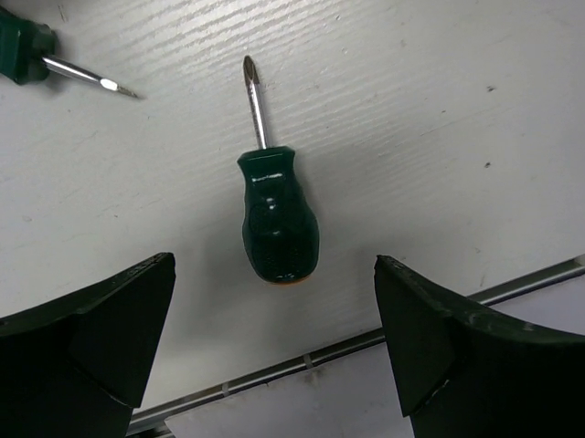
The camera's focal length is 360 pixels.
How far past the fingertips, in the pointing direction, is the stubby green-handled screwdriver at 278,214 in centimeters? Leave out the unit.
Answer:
1.6
